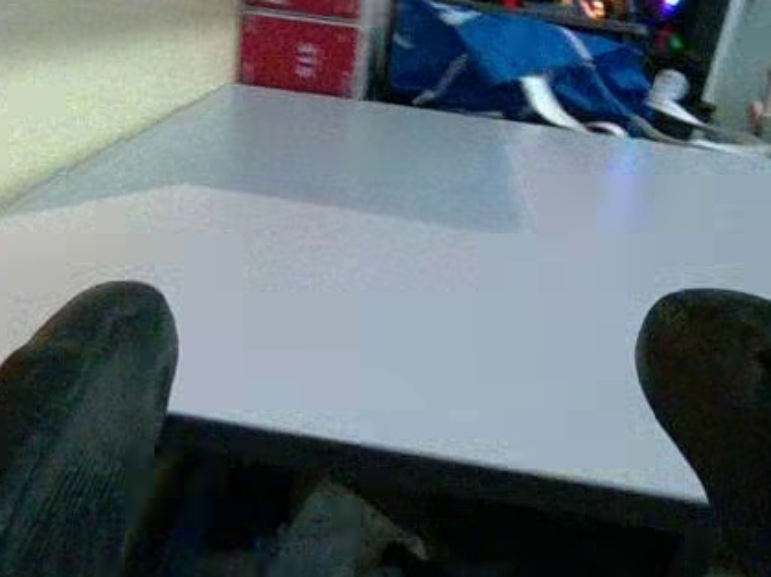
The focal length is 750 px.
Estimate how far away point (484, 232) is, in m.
0.484
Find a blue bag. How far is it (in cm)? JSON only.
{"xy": [508, 68], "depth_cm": 97.4}
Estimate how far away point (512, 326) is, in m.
0.357
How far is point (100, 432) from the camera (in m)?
0.074
